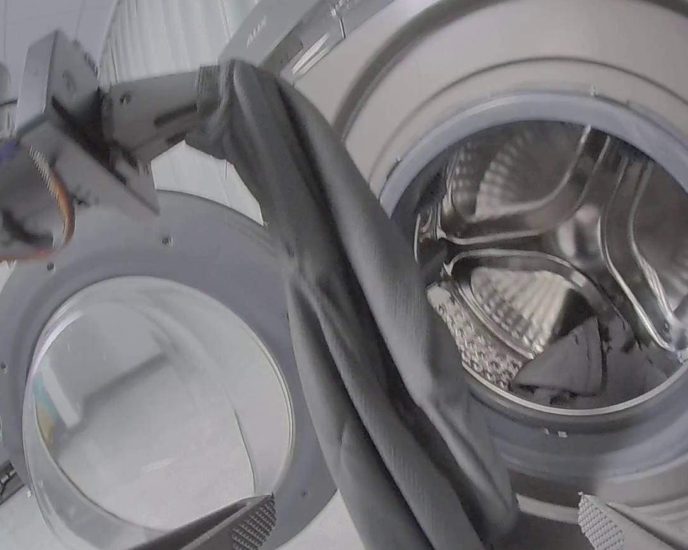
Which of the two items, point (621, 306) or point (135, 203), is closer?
point (135, 203)

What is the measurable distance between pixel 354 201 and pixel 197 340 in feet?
0.84

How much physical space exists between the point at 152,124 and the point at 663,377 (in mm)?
489

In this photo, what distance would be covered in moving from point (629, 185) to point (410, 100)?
33.5 centimetres

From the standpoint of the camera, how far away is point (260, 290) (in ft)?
1.07

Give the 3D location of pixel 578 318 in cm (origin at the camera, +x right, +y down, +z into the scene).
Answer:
(37.9, 6.0, 44.1)

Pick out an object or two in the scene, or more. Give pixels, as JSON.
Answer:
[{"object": "cloth", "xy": [381, 407]}]

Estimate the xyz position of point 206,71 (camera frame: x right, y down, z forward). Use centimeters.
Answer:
(-6.5, -9.3, 13.9)

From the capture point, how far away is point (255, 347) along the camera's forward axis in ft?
1.08

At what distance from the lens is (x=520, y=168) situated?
45.9 cm

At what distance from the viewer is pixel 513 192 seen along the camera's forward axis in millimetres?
475

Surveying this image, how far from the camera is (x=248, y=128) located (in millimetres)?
135

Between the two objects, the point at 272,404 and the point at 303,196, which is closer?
the point at 303,196

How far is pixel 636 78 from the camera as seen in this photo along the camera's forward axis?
12.8 centimetres

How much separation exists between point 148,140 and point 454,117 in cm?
18.5

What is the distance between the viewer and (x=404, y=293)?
0.13 meters

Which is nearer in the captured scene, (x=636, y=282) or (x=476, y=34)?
(x=476, y=34)

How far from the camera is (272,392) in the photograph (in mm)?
335
